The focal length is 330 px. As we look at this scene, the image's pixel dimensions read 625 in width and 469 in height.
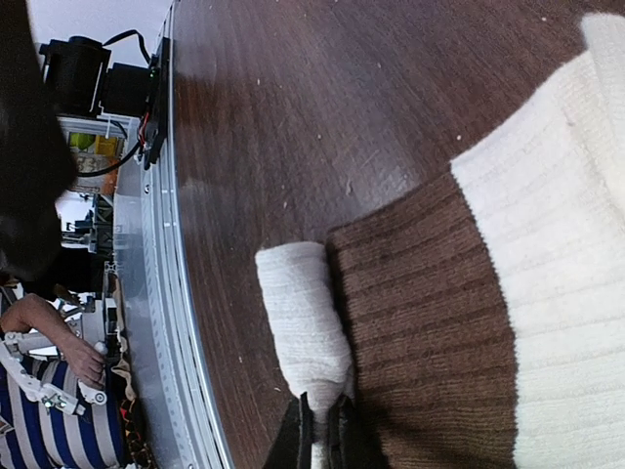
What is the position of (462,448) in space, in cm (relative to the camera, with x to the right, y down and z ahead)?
(3.6, 5.3, 6.4)

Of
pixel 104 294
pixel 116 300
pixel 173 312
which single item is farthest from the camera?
pixel 104 294

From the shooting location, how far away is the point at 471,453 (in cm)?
6.2

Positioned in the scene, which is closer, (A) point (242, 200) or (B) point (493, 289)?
(B) point (493, 289)

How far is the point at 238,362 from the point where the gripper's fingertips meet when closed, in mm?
77

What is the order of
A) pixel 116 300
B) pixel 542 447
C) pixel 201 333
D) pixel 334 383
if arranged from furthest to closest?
pixel 116 300 > pixel 201 333 > pixel 334 383 > pixel 542 447

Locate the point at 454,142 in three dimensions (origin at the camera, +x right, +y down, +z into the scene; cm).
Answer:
(3.3, -2.2, 7.2)

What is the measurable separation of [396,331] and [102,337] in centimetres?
96.6

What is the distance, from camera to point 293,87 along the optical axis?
12.6cm

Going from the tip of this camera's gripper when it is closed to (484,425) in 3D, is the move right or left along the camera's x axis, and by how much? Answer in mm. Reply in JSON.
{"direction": "right", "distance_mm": 37}

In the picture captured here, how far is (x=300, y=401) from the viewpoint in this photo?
0.278 ft

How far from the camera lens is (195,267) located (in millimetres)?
205

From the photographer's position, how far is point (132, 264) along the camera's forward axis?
42.1 centimetres

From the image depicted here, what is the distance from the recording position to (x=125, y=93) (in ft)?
1.01

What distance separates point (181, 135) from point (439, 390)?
262 millimetres

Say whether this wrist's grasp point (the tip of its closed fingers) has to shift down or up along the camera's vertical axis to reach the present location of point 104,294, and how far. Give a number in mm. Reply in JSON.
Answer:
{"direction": "down", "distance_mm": 89}

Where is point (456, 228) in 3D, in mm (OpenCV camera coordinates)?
(32, -1, 72)

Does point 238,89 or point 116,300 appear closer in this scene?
point 238,89

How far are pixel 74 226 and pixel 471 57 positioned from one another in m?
3.46

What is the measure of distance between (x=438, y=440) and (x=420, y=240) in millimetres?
52

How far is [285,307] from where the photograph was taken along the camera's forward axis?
0.09m

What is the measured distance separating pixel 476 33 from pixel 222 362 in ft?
0.61

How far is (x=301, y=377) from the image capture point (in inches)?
3.36

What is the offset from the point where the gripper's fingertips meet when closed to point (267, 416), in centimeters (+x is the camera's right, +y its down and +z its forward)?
(-2.5, 2.9, 4.2)

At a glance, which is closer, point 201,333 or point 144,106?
point 201,333

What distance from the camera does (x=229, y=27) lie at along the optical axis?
0.633 feet

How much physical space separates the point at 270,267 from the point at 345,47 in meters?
0.08
